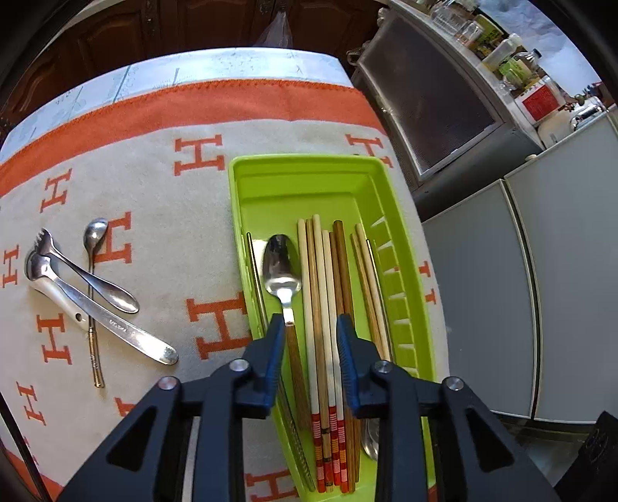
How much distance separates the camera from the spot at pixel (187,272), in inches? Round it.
6 in from the camera.
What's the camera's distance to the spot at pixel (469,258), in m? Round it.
Approximately 0.47 m.
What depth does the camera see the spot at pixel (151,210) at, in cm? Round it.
16 cm, roughly.
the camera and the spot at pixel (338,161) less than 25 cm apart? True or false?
true
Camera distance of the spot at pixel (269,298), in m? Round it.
Somewhere near 0.16 m.
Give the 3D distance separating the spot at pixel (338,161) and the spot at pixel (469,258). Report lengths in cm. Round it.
About 48 cm, straight-line.
